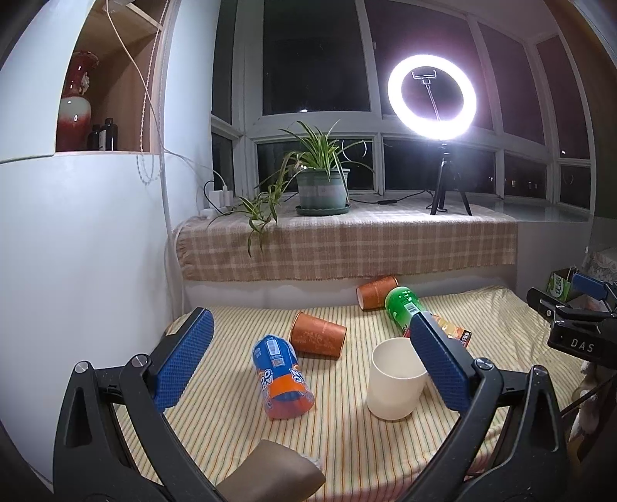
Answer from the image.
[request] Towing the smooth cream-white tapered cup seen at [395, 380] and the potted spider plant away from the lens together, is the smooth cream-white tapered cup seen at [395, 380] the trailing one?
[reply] Yes.
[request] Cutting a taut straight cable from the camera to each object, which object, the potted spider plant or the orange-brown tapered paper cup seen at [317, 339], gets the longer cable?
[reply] The potted spider plant.
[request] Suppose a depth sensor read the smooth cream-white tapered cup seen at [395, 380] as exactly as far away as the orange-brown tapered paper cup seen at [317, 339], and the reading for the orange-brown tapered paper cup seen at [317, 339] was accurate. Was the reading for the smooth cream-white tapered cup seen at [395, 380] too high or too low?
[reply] Too high.
